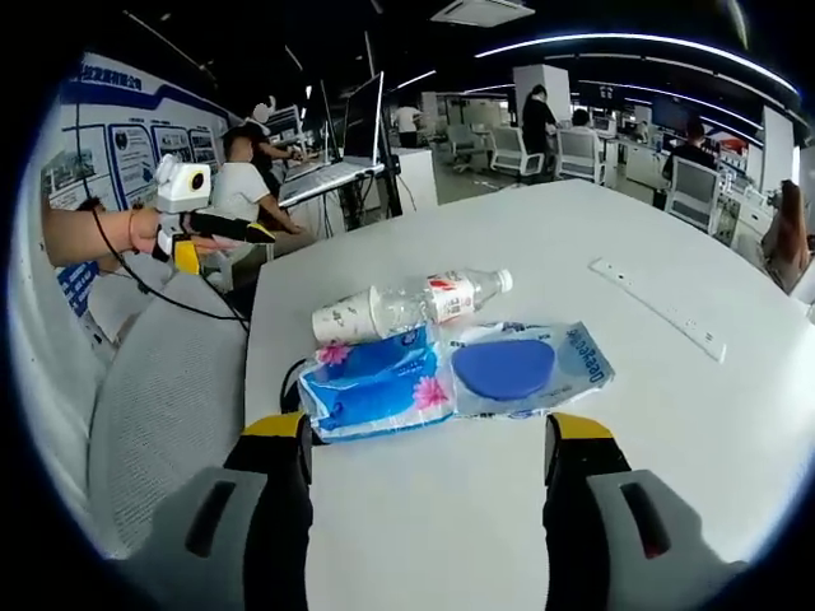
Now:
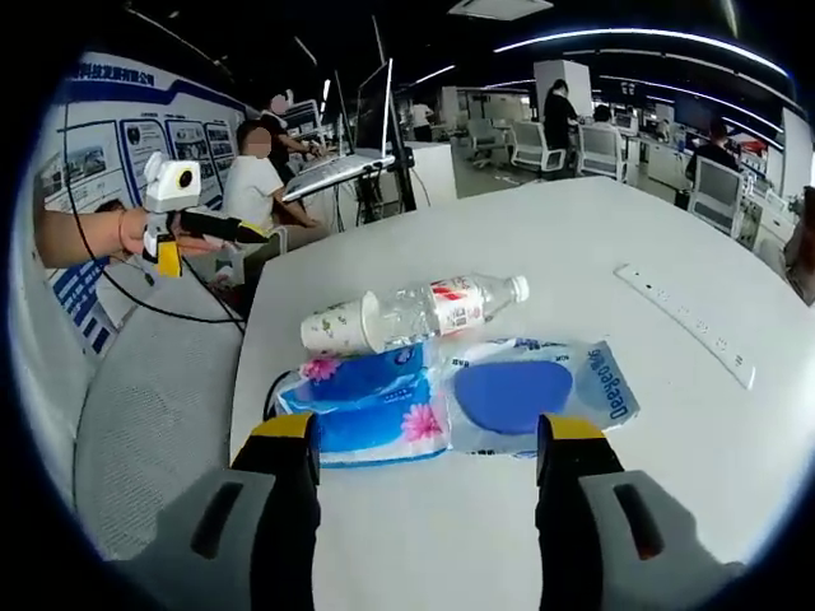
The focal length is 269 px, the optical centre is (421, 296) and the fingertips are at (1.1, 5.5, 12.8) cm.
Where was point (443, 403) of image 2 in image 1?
[448, 373]
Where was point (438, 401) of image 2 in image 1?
[444, 372]
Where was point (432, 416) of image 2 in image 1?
[438, 387]
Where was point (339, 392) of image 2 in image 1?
[354, 372]
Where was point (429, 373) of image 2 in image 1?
[436, 347]
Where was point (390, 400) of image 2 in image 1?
[403, 372]
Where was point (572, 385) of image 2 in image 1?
[554, 358]
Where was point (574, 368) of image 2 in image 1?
[556, 345]
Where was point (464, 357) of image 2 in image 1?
[460, 339]
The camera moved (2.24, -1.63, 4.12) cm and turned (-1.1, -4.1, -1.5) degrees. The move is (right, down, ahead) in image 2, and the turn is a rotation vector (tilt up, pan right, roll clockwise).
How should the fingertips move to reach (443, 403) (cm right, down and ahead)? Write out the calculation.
Same point in image 1: (448, 373)
Lens distortion: too large to triangulate
Estimated depth ≈ 19.5 cm
Right of the camera ≈ 1.7 cm
Down from the camera ≈ 8.3 cm
Offset = (right, down, depth) - fingertips = (1.7, 8.3, 19.5) - (1.1, 5.5, 12.8) = (0.6, 2.8, 6.7) cm
Would the fingertips close on that exact spot? no
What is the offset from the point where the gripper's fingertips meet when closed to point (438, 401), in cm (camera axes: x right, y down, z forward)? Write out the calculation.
Same point in image 1: (444, 372)
Lens distortion: too large to triangulate
Estimated depth ≈ 19.5 cm
Right of the camera ≈ 1.3 cm
Down from the camera ≈ 8.1 cm
Offset = (right, down, depth) - fingertips = (1.3, 8.1, 19.5) - (1.1, 5.5, 12.8) = (0.2, 2.6, 6.7) cm
Would the fingertips close on that exact spot? no
